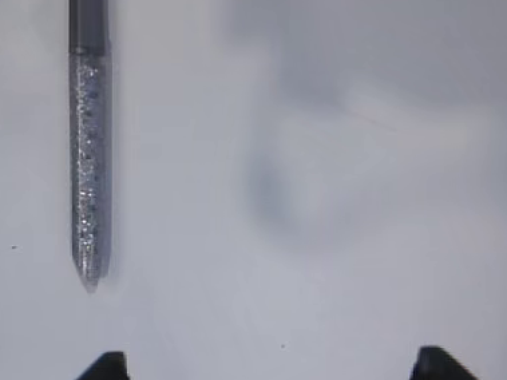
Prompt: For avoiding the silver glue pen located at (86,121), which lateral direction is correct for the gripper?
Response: right

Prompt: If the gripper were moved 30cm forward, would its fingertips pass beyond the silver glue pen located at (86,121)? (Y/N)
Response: Y

